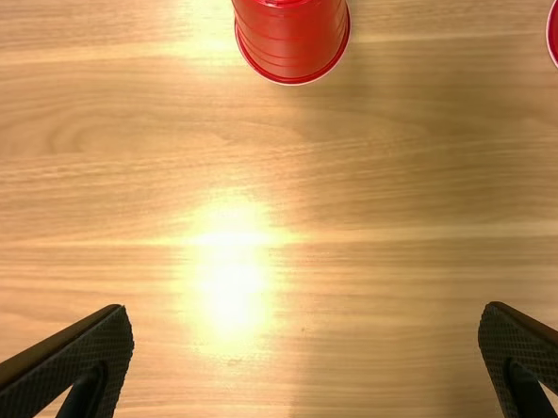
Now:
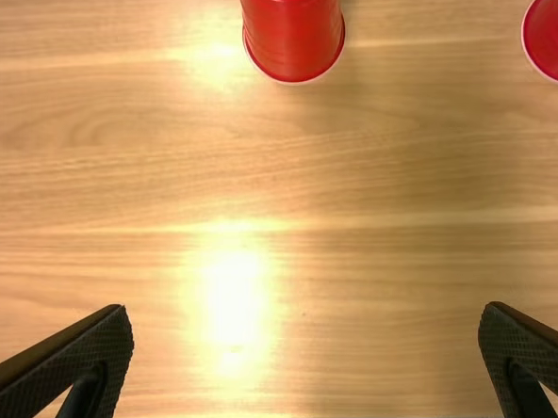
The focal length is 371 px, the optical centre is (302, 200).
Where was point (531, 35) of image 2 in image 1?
[556, 31]
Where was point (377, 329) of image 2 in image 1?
[378, 344]
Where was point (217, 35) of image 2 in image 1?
[206, 27]
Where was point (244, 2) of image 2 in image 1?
[236, 3]
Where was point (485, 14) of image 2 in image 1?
[507, 5]
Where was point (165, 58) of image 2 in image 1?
[148, 54]
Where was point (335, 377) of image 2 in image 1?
[334, 390]
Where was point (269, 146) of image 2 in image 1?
[265, 154]
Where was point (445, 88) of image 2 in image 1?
[458, 90]
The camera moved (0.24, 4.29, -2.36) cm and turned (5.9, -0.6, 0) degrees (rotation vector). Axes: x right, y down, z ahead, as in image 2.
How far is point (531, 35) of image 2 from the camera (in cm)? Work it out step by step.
In image 1: (556, 31)
Lens distortion: small
With the camera's turn undone = (556, 31) rotated by (-5.9, 0.6, 0) degrees = (551, 74)
Parallax in y = 74 - 35 = 39 px
Pixels from centre = 74 - 200 = -126 px
Depth = (focal length · move down - pixels from centre · move ahead) / parallax = (371 · 4.29 - (-126) · (-2.36)) / 39 = (1591.59 - 297.36) / 39 = 1294.23 / 39 = 33.2 cm
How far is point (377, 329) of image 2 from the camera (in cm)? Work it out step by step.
In image 1: (378, 344)
Lens distortion: small
With the camera's turn undone = (378, 344) rotated by (-5.9, 0.6, 0) degrees = (386, 390)
Parallax in y = 390 - 329 = 61 px
Pixels from centre = 390 - 200 = 190 px
Depth = (focal length · move down - pixels from centre · move ahead) / parallax = (371 · 4.29 - 190 · (-2.36)) / 61 = (1591.59 - (-448.4)) / 61 = 2039.99 / 61 = 33.4 cm
